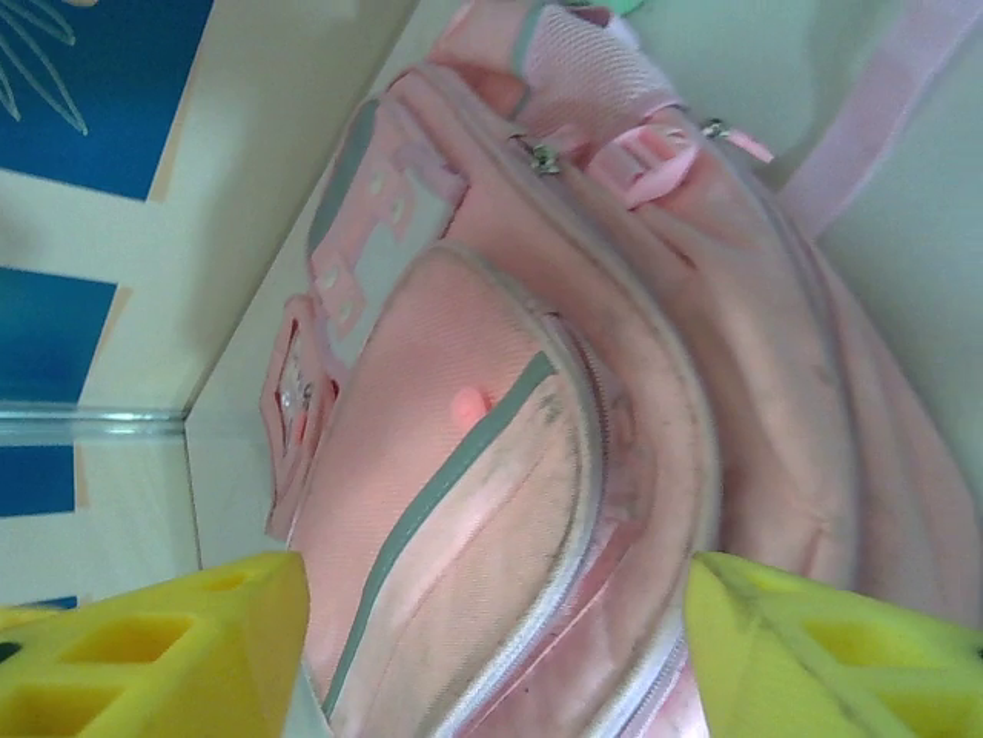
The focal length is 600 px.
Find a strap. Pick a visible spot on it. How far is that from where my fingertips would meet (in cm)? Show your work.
Where the fingertips would meet: pixel (497, 585), depth: about 9.4 cm
Strap: pixel (930, 29), depth: about 22.3 cm
Forward = object depth - fingertip depth = 22.3 - 9.4 = 12.9 cm
Right of the fingertips: about 16.4 cm
Down from the fingertips: about -15.9 cm
Total distance = sqrt(forward^2 + right^2 + down^2) = sqrt(12.9^2 + 16.4^2 + (-15.9)^2) = 26.2 cm
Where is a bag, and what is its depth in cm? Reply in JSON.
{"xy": [605, 372], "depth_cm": 18.8}
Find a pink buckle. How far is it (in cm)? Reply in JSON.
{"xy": [647, 162], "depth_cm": 22.5}
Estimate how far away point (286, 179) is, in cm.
63.1
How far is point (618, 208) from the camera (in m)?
0.221
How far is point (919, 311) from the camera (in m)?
0.218
